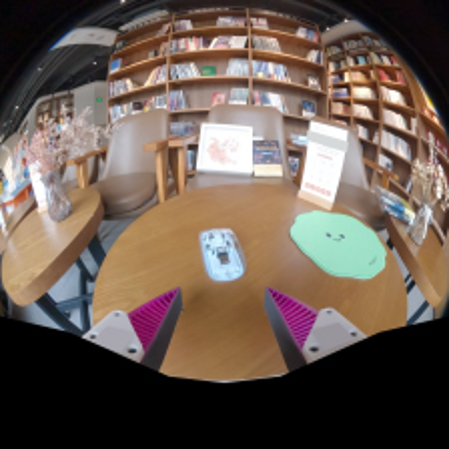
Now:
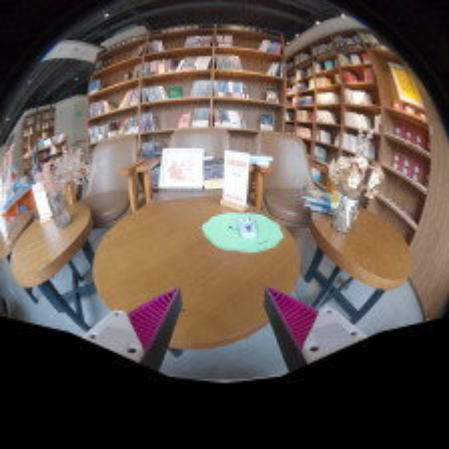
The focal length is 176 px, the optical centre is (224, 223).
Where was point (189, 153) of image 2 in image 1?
[234, 130]
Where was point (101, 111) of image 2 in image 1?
[123, 89]
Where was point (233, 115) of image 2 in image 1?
[274, 98]
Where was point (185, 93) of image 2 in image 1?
[219, 71]
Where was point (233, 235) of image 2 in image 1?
[337, 249]
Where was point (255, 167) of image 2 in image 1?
hidden
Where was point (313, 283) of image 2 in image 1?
hidden
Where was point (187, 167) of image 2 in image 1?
[232, 147]
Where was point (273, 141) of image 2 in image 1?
hidden
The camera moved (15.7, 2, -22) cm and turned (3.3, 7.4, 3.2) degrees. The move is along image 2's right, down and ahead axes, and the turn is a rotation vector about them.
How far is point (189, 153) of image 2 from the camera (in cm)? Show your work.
Match in image 1: (234, 130)
Lens distortion: too large to triangulate
Depth ≈ 113.0 cm
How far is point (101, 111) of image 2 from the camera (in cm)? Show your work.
Match in image 1: (123, 89)
Lens distortion: too large to triangulate
Depth ≈ 145.9 cm
